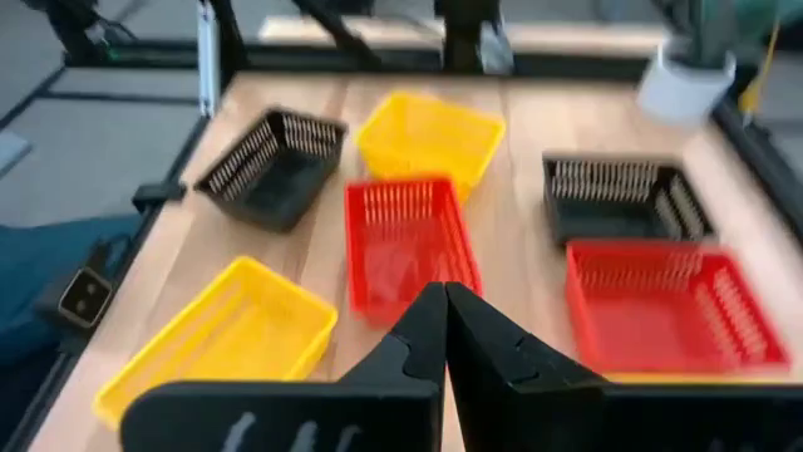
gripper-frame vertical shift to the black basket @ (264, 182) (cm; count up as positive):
-7
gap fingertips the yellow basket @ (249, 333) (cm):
31
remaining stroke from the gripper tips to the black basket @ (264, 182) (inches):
15
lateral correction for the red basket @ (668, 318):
right
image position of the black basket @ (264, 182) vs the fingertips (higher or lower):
higher
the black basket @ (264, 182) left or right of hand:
left
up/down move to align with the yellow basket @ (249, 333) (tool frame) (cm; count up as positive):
-16
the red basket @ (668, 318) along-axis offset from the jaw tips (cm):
23
